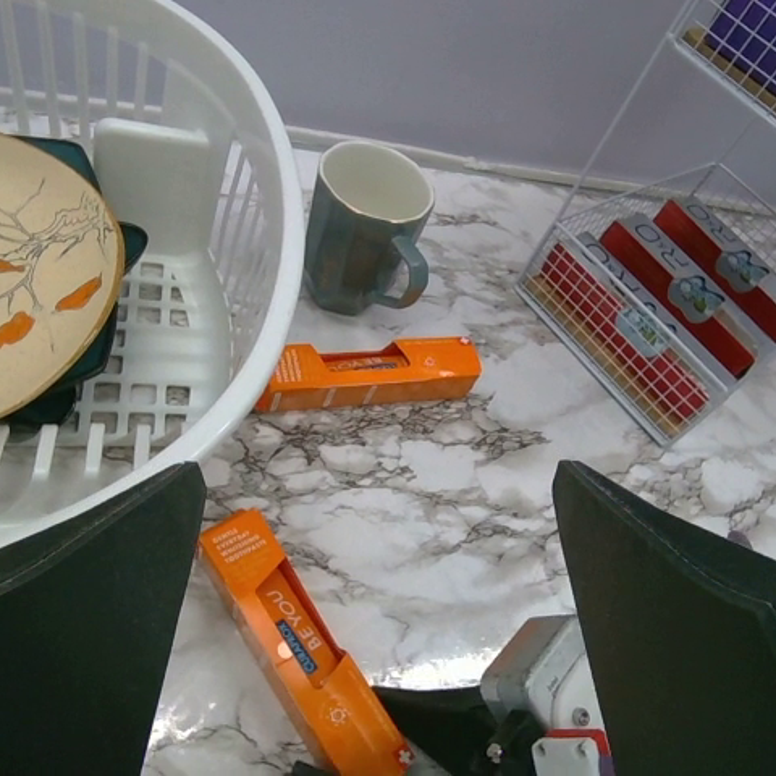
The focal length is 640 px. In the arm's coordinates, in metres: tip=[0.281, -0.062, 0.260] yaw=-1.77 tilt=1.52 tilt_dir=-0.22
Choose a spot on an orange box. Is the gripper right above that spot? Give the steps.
Orange box: pixel (350, 734)
Where the gripper would land: (253, 694)
Error right in the picture ≈ 0.046 m
Error up in the picture ≈ -0.021 m
Picture right, in the arm's axes = (cos(yaw), sin(yaw)) = (cos(-1.77), sin(-1.77)) = (-0.198, -0.980)
Picture up, in the arm's axes = (-sin(yaw), cos(yaw)) = (0.980, -0.198)
Move = error right * picture right + error up * picture up = 0.046 * (-0.198, -0.980) + (-0.021) * (0.980, -0.198) = (-0.030, -0.041) m
Target = tip + move = (0.281, -0.062) + (-0.030, -0.041) = (0.251, -0.103) m
Distance to move = sqrt((-0.030)^2 + (-0.041)^2) = 0.051 m
Lined up (within 0.02 m)? 0.051 >= 0.02, so no
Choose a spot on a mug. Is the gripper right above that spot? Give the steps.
Mug: pixel (374, 198)
Where the gripper would land: (253, 694)
Error right in the picture ≈ 0.033 m
Error up in the picture ≈ 0.316 m
Picture right, in the arm's axes = (cos(yaw), sin(yaw)) = (cos(-1.77), sin(-1.77)) = (-0.198, -0.980)
Picture up, in the arm's axes = (-sin(yaw), cos(yaw)) = (0.980, -0.198)
Move = error right * picture right + error up * picture up = 0.033 * (-0.198, -0.980) + 0.316 * (0.980, -0.198) = (0.303, -0.095) m
Target = tip + move = (0.281, -0.062) + (0.303, -0.095) = (0.584, -0.157) m
Distance to move = sqrt(0.303^2 + (-0.095)^2) = 0.318 m
Lined up (within 0.02 m)? 0.318 >= 0.02, so no
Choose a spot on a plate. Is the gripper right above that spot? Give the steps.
Plate: pixel (4, 246)
Where the gripper would land: (253, 694)
Error right in the picture ≈ -0.180 m
Error up in the picture ≈ 0.213 m
Picture right, in the arm's axes = (cos(yaw), sin(yaw)) = (cos(-1.77), sin(-1.77)) = (-0.198, -0.980)
Picture up, in the arm's axes = (-sin(yaw), cos(yaw)) = (0.980, -0.198)
Move = error right * picture right + error up * picture up = -0.180 * (-0.198, -0.980) + 0.213 * (0.980, -0.198) = (0.244, 0.134) m
Target = tip + move = (0.281, -0.062) + (0.244, 0.134) = (0.525, 0.072) m
Distance to move = sqrt(0.244^2 + 0.134^2) = 0.278 m
Lined up (within 0.02 m)? 0.278 >= 0.02, so no
